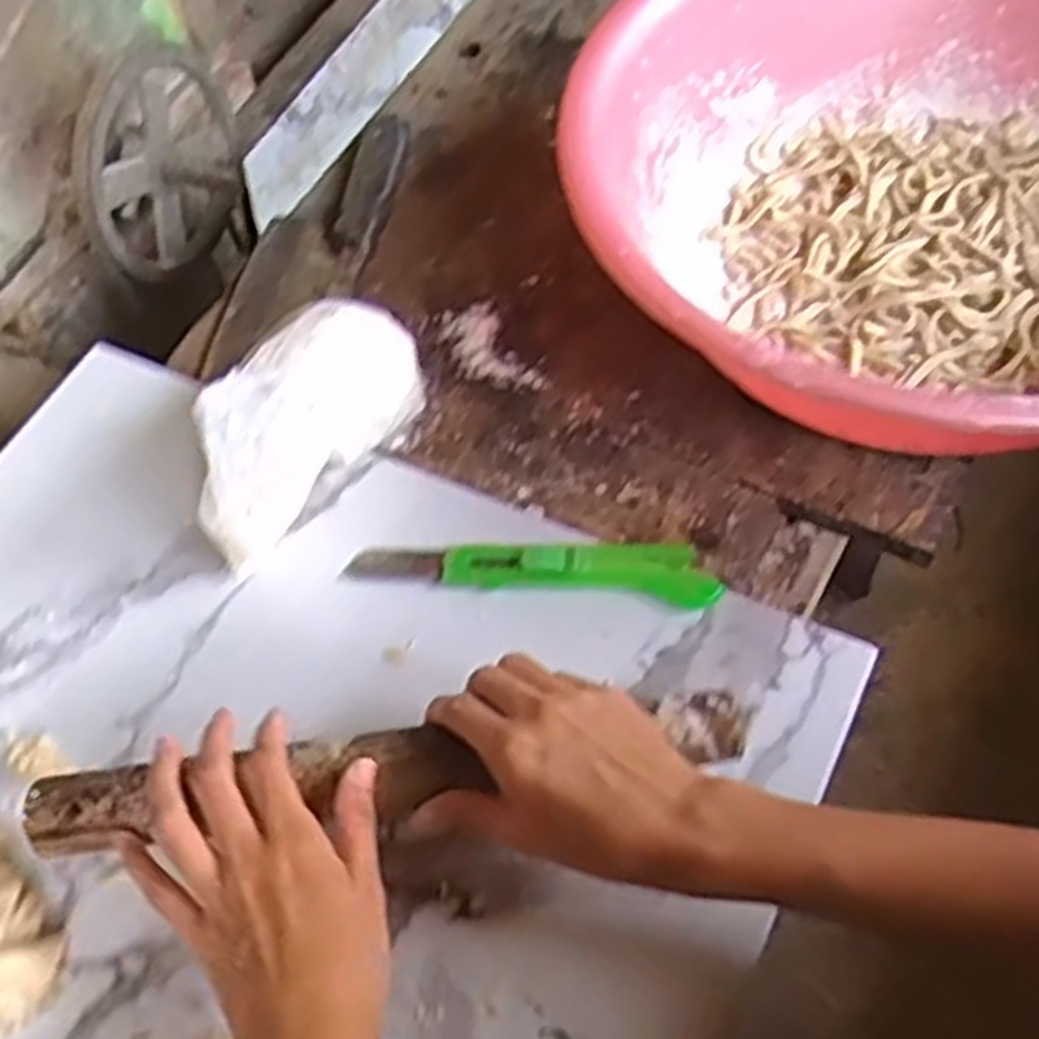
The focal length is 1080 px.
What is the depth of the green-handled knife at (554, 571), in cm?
56.2
